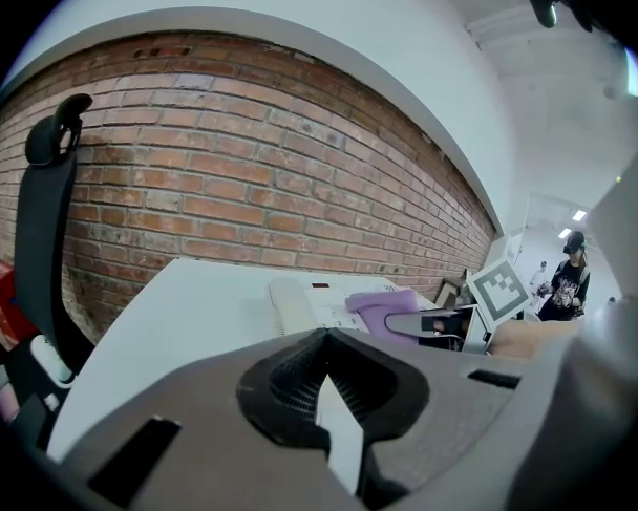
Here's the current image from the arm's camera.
Operator: how far is it the point at x=312, y=222 to the point at x=422, y=252
Use centimetres. Just the number.
Robot: 67.8
Operator: How far back is the point at x=422, y=252 relative to the point at x=409, y=327, as seen by the camera (centimetres)? Just the number.
Robot: 60.9
Operator: Between the point at x=409, y=327 and the point at x=331, y=140, what's the distance (centimetres)? Just the number.
Robot: 53.2
Operator: Report the point-to-point distance between the point at x=389, y=285 and the point at x=275, y=192. Use centimetres. Just the number.
Robot: 47.4
Operator: Can you tell how far the point at x=312, y=222 is from the camera (centimetres)? Just the number.
Robot: 50.7
Operator: Find the distance between the point at x=389, y=285 and the camera. Use centimetres. Just the number.
Robot: 50.9
Operator: From this vantage point, how far off is the point at x=371, y=360 (centimetres)? Just the number.
Robot: 6.4
Operator: How far into the scene is the point at x=275, y=192, counting from the camera (centimetres)? Just the number.
Robot: 43.3
